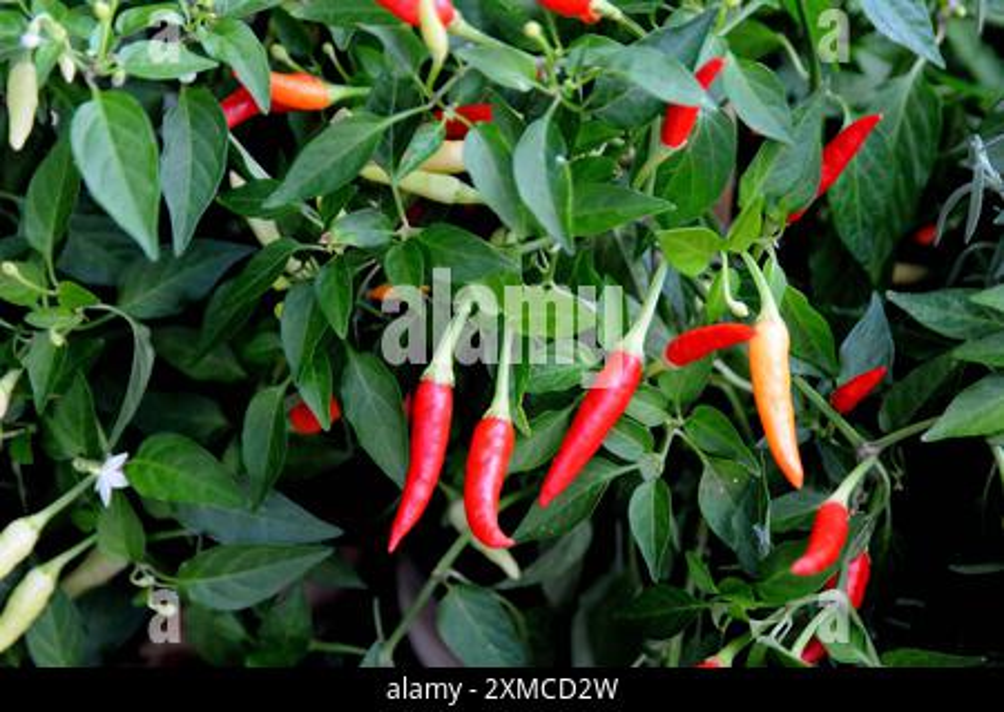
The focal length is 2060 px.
Set the gripper width for the red chili pepper at pixel (603, 400): how wide is it? (Unit: centimeters) A rough figure will do. Don't use digits. -> One centimetre.
the depth at the red chili pepper at pixel (603, 400)? (Unit: centimeters) A rough figure will do. Don't use digits. -> Fifty-five centimetres.
What's the depth to the green leaf at pixel (889, 172)? (Unit: centimeters) A rough figure will do. Don't use digits. -> Sixty-six centimetres.
What's the biggest dimension of the red chili pepper at pixel (603, 400)? (Unit: centimeters) A rough figure will do. Don't use digits. -> Seven centimetres.
